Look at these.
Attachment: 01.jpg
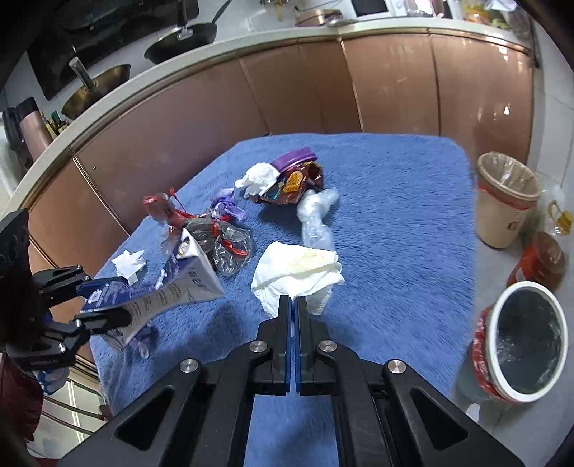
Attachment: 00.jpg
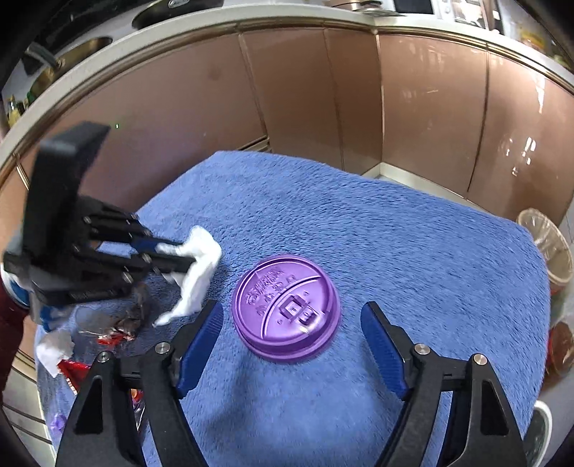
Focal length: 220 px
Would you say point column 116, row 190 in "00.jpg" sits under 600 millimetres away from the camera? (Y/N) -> Y
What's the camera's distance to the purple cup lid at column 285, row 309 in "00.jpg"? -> I'd say 141 millimetres.
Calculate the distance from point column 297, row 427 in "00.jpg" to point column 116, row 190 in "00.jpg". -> ~511 millimetres
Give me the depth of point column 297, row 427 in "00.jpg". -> About 104 millimetres from the camera.
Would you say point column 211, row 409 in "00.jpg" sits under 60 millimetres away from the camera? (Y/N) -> N
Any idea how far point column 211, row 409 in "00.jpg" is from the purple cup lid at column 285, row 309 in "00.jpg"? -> 94 millimetres
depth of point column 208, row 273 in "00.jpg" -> Roughly 167 millimetres from the viewpoint.
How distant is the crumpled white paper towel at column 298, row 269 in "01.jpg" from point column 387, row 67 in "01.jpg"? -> About 1084 millimetres apart.
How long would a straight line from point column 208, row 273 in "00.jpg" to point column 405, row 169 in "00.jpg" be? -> Roughly 1020 millimetres.
